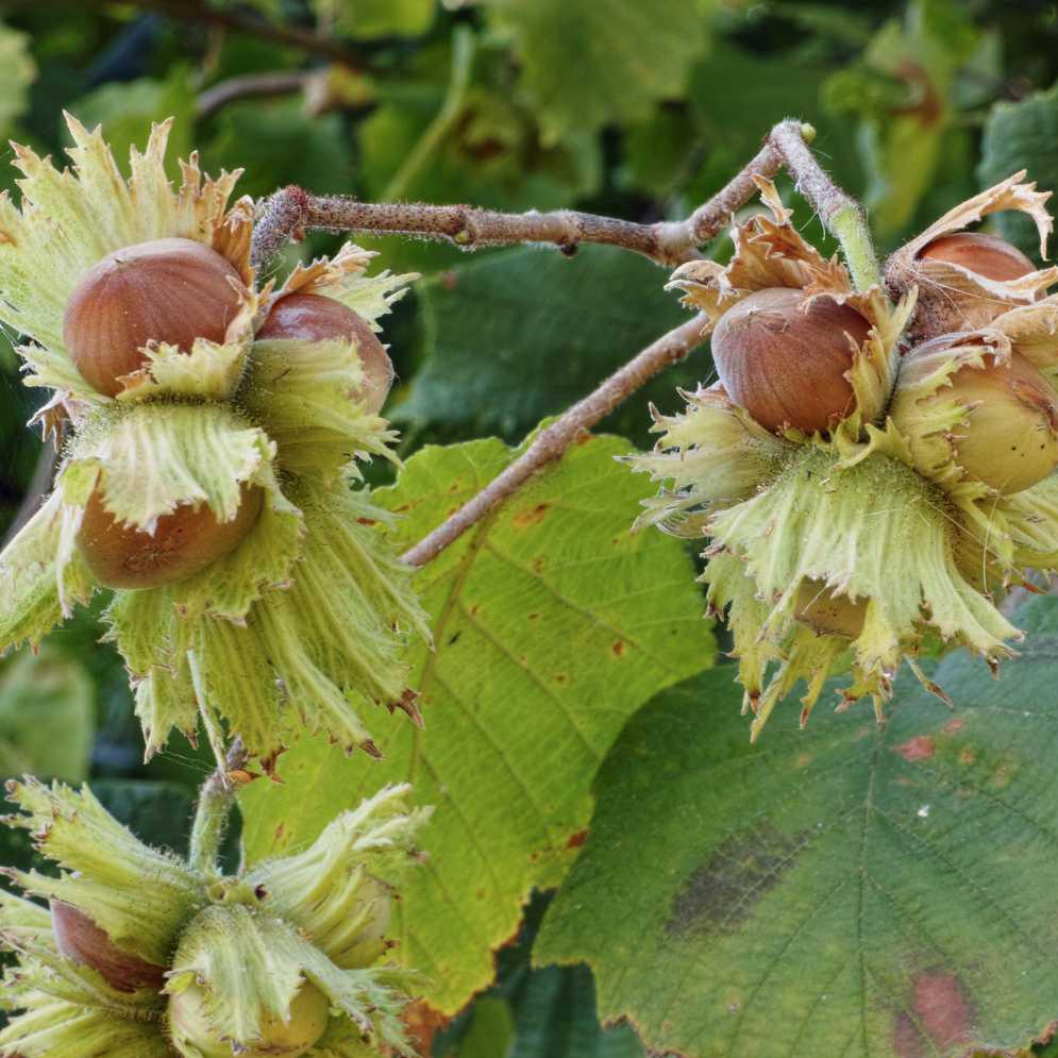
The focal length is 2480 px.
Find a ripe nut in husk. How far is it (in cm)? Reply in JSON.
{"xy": [164, 543], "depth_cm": 24.0}
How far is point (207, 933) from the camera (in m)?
0.271
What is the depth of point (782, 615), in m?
0.244
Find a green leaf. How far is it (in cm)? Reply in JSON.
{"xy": [508, 691], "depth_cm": 32.0}
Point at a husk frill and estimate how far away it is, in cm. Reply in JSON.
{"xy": [882, 465], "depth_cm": 24.6}
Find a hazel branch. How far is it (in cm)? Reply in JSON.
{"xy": [505, 228], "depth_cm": 26.6}
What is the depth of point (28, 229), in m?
0.245
